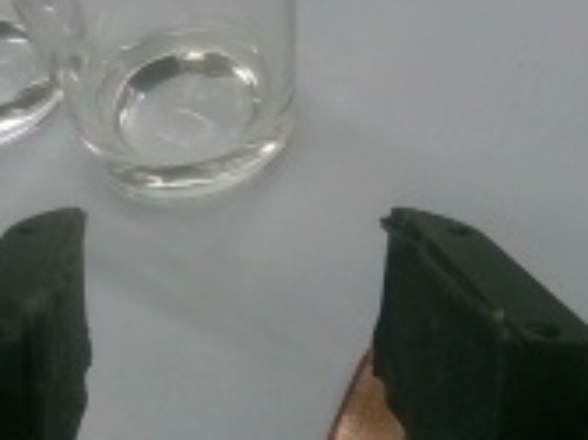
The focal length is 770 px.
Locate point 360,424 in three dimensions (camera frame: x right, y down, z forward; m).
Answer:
(0.014, 0.044, 0.170)

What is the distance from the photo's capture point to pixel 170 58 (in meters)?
0.17

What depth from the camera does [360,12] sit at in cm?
25.6

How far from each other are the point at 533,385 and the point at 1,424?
50mm

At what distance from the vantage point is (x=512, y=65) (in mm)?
239

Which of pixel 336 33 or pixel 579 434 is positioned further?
pixel 336 33

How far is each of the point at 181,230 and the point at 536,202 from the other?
93mm

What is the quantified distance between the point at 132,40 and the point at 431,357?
0.10 meters

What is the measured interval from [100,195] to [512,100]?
12.1 cm

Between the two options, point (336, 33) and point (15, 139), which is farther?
point (336, 33)

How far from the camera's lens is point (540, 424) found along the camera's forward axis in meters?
0.08

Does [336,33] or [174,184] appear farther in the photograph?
[336,33]

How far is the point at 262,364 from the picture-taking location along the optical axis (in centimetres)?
18.5

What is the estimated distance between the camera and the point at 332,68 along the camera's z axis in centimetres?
24.2

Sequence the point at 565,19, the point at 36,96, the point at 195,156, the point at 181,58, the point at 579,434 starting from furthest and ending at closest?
the point at 565,19
the point at 36,96
the point at 195,156
the point at 181,58
the point at 579,434

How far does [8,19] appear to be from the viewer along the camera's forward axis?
19.9 centimetres

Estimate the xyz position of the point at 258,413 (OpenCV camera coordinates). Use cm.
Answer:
(-0.9, 4.5, 17.8)

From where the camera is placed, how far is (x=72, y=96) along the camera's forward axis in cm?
18.5

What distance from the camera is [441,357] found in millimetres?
88

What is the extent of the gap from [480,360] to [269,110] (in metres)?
0.13

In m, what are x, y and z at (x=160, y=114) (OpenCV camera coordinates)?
(-0.033, -0.026, 0.185)

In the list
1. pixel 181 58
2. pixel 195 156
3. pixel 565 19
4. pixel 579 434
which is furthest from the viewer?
pixel 565 19

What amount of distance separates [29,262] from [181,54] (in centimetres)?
9.3
